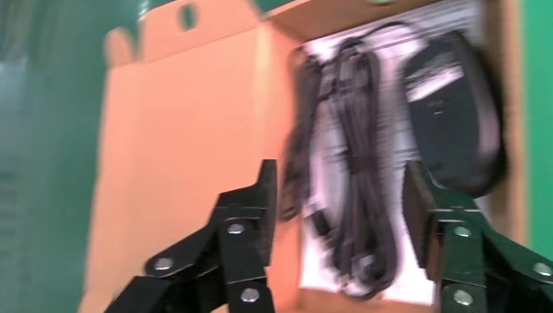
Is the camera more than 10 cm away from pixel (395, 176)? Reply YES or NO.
YES
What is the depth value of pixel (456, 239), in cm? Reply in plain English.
Relative to the camera, pixel (456, 239) sits at a depth of 10.7 cm.
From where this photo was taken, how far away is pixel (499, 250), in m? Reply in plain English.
Pixel (499, 250) sits 0.104 m from the camera.
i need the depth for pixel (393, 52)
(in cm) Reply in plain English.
From where the picture was taken, pixel (393, 52) is about 28.5 cm away.
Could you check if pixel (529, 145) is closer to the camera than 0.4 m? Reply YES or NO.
YES
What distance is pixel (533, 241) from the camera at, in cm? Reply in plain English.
Relative to the camera, pixel (533, 241) sits at a depth of 22.2 cm.
